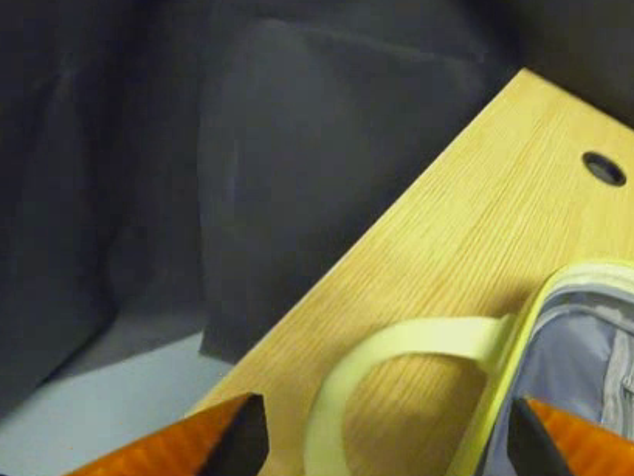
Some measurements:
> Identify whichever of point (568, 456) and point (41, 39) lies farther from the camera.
I think point (41, 39).
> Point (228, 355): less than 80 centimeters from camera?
no
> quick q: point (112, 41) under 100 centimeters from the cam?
yes
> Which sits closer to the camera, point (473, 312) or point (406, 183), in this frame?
I'd say point (473, 312).
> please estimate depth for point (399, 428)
The camera is 22.2 centimeters from point (399, 428).
